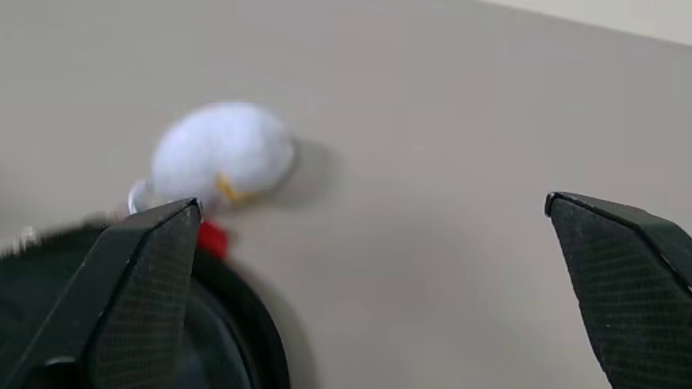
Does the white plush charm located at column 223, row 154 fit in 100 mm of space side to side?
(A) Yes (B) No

(A)

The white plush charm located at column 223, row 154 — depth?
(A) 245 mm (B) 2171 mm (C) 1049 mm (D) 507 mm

(A)

